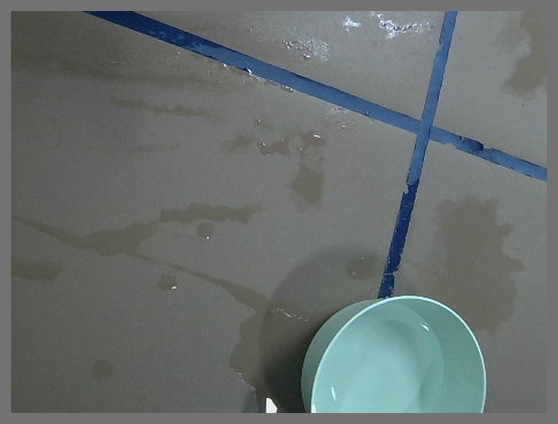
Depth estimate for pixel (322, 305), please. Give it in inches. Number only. 13.8
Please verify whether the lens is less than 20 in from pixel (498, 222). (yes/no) Yes.
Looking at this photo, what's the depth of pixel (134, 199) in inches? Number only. 12.2
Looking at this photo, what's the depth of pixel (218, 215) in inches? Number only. 12.8
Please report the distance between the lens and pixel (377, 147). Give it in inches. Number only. 14.2
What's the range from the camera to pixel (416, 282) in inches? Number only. 14.7
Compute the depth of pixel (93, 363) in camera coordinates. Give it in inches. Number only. 12.0
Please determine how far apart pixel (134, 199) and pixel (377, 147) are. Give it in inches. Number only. 6.4
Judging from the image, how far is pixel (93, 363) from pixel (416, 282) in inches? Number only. 8.5
